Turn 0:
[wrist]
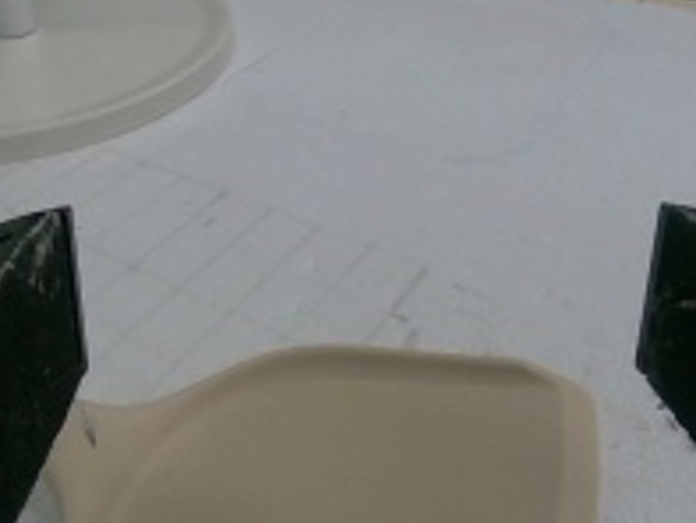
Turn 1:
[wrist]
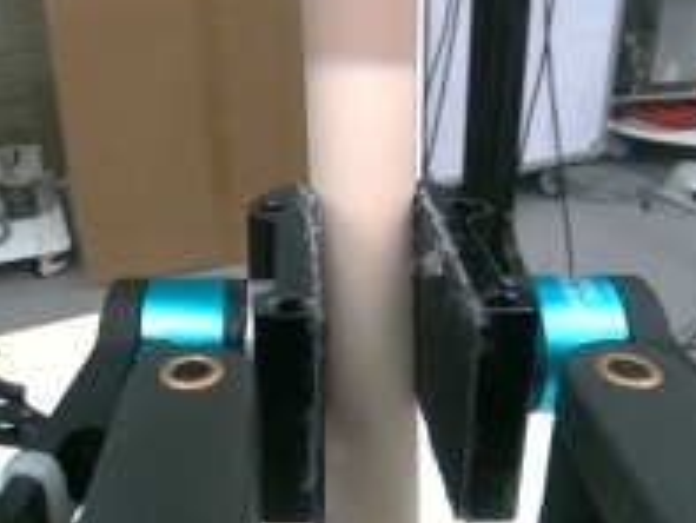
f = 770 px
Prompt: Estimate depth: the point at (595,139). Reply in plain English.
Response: About 268.6 cm from the camera.

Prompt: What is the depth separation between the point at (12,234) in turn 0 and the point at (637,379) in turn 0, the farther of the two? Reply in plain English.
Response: Roughly 11.9 cm farther from the camera.

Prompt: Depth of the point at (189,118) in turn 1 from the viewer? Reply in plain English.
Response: 193.8 cm, roughly.

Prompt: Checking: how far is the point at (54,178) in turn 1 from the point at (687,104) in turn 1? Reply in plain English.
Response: Looks like 218.7 cm.

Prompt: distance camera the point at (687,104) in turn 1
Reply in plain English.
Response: I'd estimate 273.3 cm.

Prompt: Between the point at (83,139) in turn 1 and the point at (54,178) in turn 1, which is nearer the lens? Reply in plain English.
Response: The point at (83,139) in turn 1 sits closer.

